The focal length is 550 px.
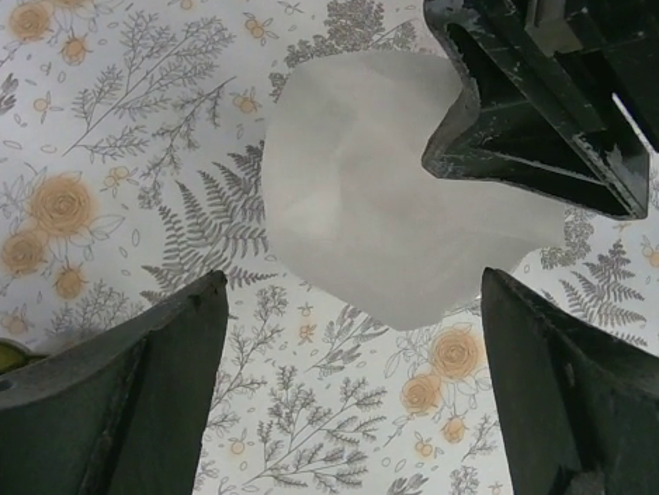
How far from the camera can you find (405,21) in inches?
17.33

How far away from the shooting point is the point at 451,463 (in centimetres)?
42.6

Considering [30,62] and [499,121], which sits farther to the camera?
[30,62]

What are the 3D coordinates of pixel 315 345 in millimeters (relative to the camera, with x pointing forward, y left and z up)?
(420, 10, -73)

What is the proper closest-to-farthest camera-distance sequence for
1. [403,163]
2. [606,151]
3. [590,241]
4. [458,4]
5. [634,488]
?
[634,488] < [458,4] < [606,151] < [403,163] < [590,241]

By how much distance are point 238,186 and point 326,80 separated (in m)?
0.24

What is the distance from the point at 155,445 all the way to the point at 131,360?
1.9 cm

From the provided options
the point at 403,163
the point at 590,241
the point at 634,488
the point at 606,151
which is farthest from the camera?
the point at 590,241

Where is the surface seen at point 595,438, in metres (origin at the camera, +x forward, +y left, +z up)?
(0.079, -0.038, -0.028)

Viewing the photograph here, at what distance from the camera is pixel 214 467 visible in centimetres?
40.9

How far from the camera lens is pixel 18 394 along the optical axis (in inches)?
2.89

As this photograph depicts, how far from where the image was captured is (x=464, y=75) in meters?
0.12

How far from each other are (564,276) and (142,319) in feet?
1.32

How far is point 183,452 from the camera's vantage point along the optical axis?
117 mm

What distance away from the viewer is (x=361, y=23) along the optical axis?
0.44 metres

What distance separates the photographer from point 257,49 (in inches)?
16.81

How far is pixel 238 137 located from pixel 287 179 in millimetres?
240

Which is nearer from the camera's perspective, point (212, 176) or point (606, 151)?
point (606, 151)

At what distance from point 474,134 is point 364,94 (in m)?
0.05

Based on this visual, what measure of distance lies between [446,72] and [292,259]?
87 millimetres

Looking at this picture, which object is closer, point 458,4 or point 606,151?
point 458,4

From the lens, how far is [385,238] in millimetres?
204

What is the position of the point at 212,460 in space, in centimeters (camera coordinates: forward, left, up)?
(40.9, 8.3, -15.2)
